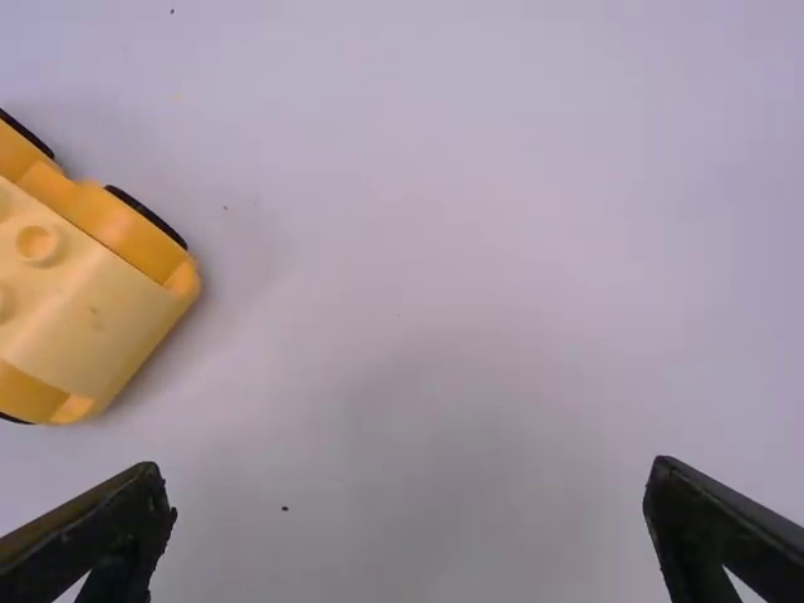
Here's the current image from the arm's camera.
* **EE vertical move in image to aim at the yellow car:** up
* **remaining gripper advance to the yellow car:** 1.4 inches
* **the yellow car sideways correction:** left 2.9 inches
